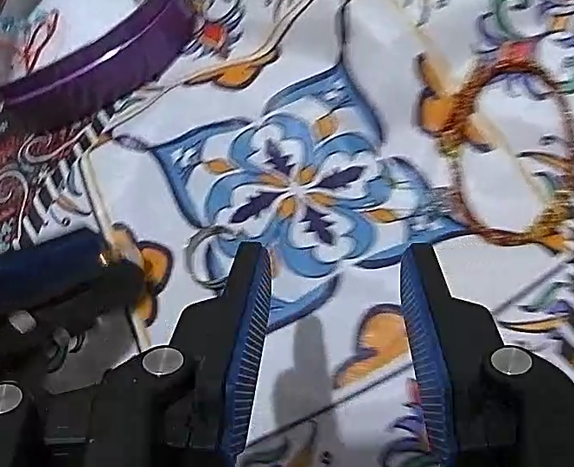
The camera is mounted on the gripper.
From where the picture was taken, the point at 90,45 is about 201 mm away.
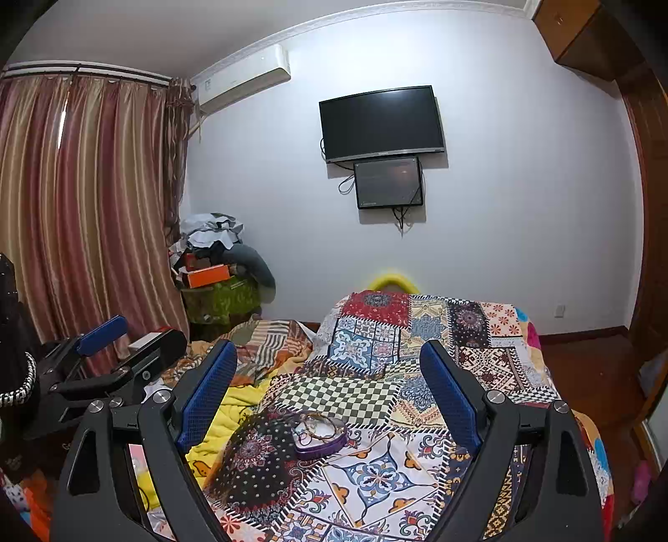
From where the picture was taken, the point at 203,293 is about 1604 mm away.
